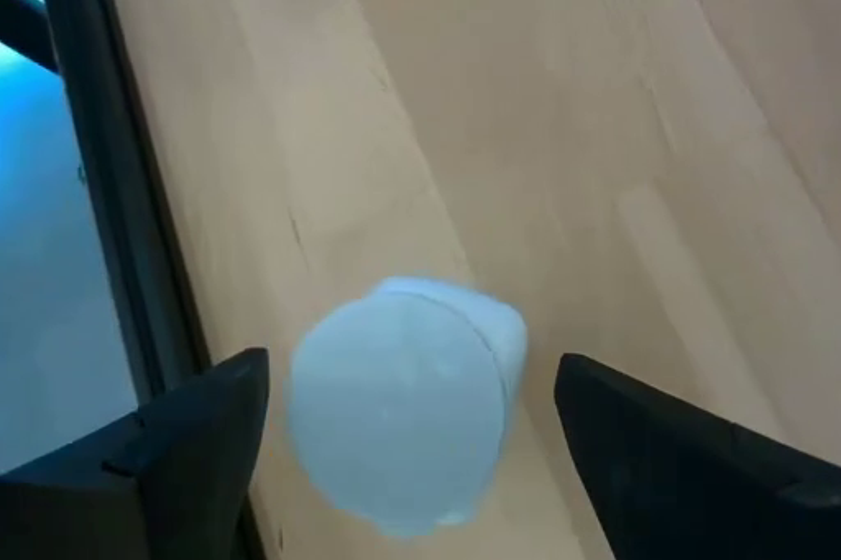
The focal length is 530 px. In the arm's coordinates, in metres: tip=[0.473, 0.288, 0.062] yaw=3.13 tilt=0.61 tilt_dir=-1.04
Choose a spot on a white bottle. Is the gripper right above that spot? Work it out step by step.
White bottle: pixel (388, 358)
Where the gripper would land: (415, 377)
Gap right in the image ≈ 0.002 m
Gap up in the image ≈ 0.003 m
Image right, in the arm's axes = (cos(yaw), sin(yaw)) = (cos(3.13), sin(3.13)) = (-1.000, 0.012)
Image up, in the arm's axes = (-sin(yaw), cos(yaw)) = (-0.012, -1.000)
Move = gap right · image right + gap up · image up = 0.002 · (-1.000, 0.012) + 0.003 · (-0.012, -1.000) = (-0.002, -0.003) m
New position = tip + move = (0.473, 0.288) + (-0.002, -0.003) = (0.471, 0.285) m
Length of the move = √((-0.002)² + (-0.003)²) = 0.004 m
Lined up (within 0.02 m)? 0.004 < 0.02, so yes
